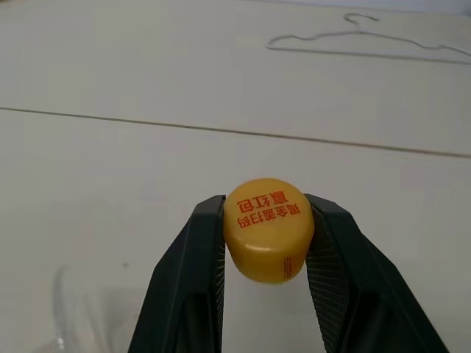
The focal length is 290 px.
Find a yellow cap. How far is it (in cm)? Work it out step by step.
Location: (268, 220)
Edge pixels: (267, 281), (270, 178)
Span in the image = sqrt((270 - 267)^2 + (281 - 178)^2) = 103 px
True span ≈ 3.0 cm
Depth = focal length * true span / span in the image = 290 * 3.0 / 103 = 8.4 cm
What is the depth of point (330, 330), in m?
0.072
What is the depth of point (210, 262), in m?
0.063
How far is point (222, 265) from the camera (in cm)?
7.3
